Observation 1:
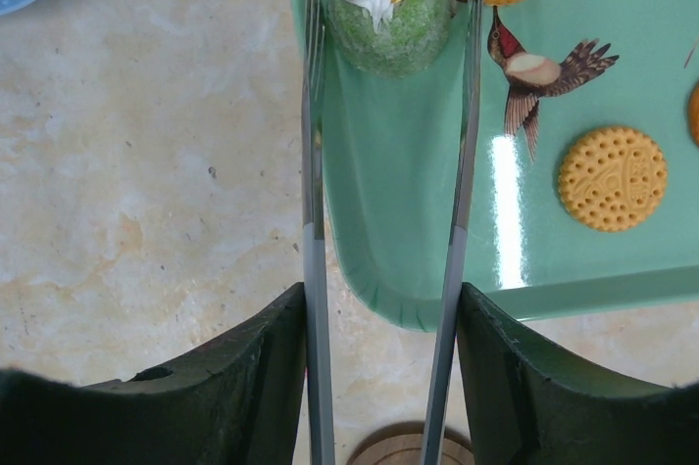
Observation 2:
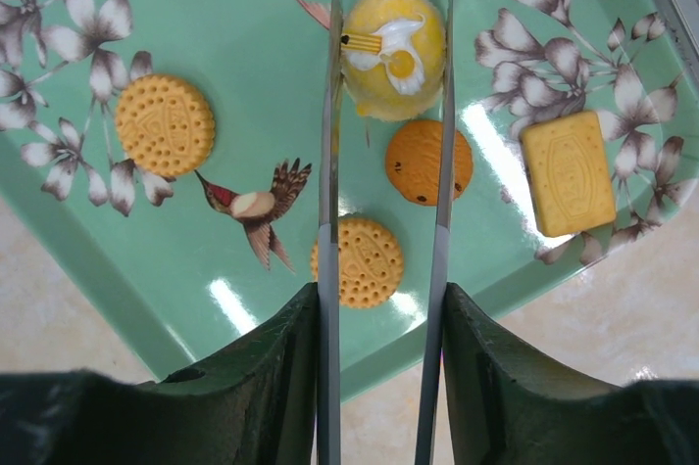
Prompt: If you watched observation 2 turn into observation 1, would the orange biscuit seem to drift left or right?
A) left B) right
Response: B

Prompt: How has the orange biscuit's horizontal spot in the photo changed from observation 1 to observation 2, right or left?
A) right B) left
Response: B

